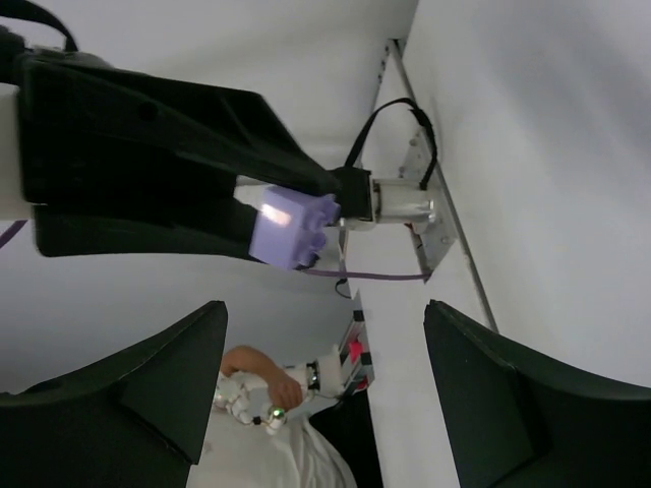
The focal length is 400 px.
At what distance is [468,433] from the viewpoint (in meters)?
0.103

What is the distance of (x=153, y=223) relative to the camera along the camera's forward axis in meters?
0.179

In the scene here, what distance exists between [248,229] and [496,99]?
34.0 cm

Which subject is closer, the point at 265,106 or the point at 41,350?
the point at 265,106

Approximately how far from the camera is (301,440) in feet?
3.816

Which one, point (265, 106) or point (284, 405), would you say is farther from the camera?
point (284, 405)

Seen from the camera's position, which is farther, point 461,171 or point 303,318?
point 303,318

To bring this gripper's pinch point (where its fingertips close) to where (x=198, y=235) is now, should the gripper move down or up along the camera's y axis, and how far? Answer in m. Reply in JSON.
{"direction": "up", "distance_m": 0.028}

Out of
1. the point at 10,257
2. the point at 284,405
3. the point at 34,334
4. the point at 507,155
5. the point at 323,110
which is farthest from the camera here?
the point at 34,334

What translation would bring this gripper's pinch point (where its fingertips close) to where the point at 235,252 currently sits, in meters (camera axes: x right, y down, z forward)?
(-0.041, -0.020, 0.030)

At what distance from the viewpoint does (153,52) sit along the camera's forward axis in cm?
71.4

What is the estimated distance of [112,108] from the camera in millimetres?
155

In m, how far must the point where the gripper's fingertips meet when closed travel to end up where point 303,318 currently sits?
1.668

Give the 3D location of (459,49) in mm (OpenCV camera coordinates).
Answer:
(155, -244, 486)

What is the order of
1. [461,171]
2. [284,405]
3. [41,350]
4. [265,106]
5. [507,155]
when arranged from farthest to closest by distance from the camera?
[41,350]
[284,405]
[461,171]
[507,155]
[265,106]

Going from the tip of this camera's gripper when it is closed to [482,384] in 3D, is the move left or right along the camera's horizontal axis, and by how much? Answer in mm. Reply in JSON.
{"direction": "right", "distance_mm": 38}

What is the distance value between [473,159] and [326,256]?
1.026 m

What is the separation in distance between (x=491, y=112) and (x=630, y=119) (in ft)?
0.560

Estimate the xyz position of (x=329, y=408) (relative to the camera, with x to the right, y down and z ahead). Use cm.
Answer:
(-1.2, 49.1, 123.1)

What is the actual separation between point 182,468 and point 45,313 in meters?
1.791

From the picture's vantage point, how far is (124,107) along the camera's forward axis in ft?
0.510

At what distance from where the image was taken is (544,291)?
355 mm

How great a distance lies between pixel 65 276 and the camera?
4.362ft

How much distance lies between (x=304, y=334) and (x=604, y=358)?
1.713m

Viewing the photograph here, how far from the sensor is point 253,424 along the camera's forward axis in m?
1.100

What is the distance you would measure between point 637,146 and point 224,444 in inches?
45.60

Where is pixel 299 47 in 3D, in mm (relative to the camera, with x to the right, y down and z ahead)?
(-61, -373, 736)
